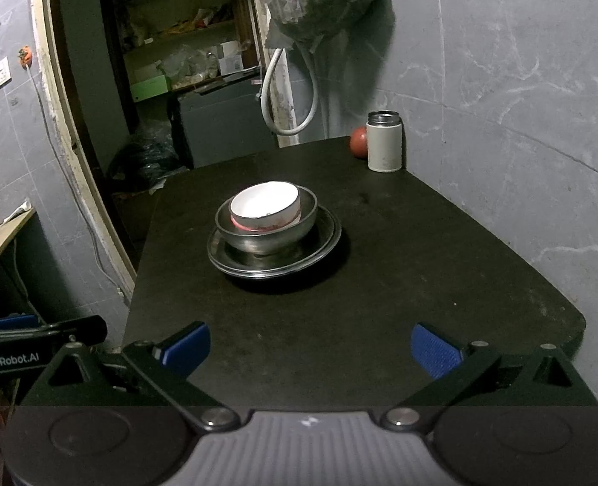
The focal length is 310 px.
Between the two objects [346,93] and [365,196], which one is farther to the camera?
[346,93]

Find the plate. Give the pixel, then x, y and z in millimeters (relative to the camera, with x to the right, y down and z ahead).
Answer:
(323,242), at (29, -1, 369)

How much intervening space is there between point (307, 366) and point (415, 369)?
0.312 feet

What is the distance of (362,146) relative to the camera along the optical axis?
615 mm

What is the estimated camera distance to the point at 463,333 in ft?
0.865

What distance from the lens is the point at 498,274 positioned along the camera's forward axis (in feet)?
1.035

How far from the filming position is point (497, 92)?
297mm

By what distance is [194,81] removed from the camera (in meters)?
1.895

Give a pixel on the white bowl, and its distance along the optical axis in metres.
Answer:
(263, 206), 0.373 metres

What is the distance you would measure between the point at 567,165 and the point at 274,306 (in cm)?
35.3

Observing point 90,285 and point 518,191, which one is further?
point 90,285

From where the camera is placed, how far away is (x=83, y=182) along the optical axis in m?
0.896

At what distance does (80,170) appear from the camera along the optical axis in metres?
0.873

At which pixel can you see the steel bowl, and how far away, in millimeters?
(272, 236), 350 millimeters

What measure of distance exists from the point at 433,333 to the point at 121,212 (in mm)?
2093

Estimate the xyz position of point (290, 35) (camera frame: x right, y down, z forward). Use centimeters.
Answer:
(-2.3, -44.4, 57.6)

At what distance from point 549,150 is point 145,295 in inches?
20.32

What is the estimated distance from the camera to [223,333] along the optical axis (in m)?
0.314

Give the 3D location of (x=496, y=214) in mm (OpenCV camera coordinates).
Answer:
(267, -39, 369)
